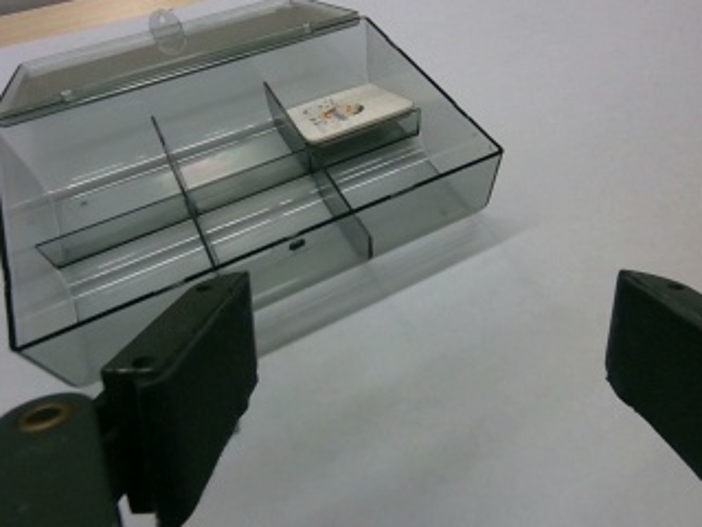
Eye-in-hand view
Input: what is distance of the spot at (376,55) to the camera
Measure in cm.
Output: approximately 26.0 cm
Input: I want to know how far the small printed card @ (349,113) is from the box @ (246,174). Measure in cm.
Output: approximately 6.5 cm
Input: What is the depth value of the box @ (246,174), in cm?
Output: approximately 22.1 cm
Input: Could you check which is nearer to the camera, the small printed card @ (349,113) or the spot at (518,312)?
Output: the spot at (518,312)
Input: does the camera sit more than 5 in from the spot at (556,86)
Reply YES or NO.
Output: YES
